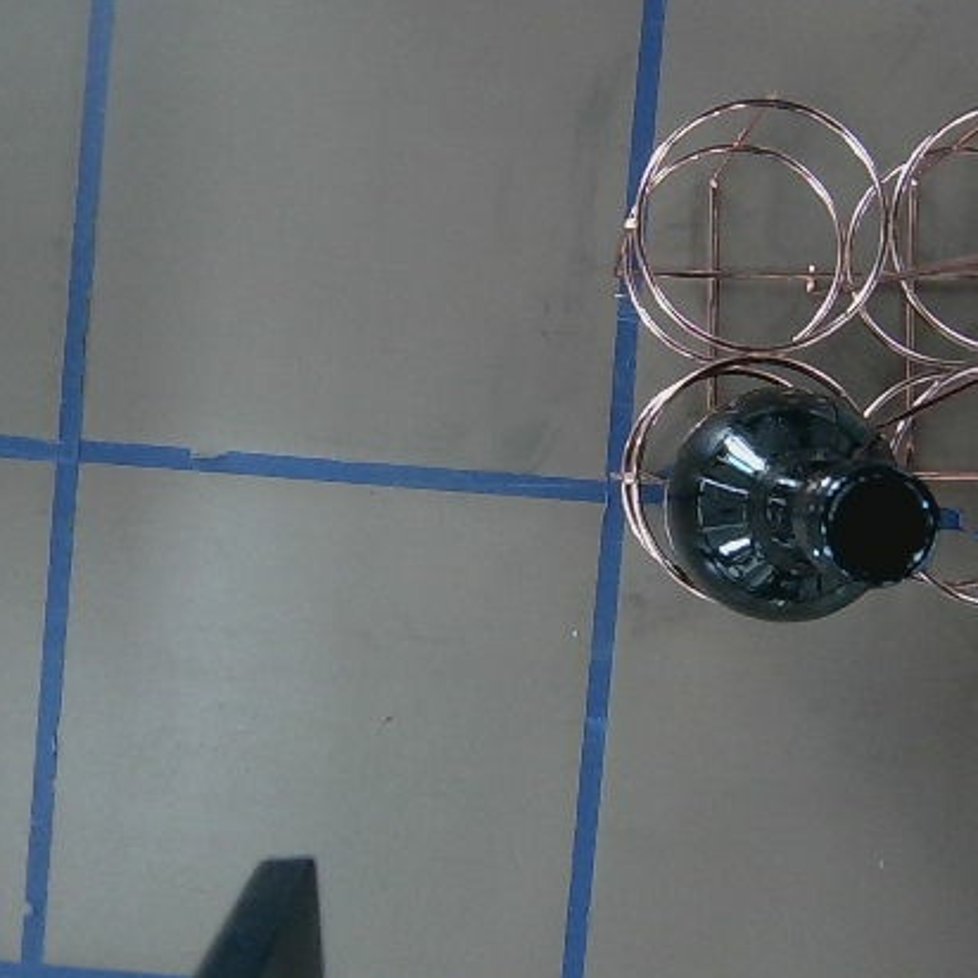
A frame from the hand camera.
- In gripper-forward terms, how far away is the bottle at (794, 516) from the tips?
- 111 millimeters
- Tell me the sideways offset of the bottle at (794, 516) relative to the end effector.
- 43 millimeters right
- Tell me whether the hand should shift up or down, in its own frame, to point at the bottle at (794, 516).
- up
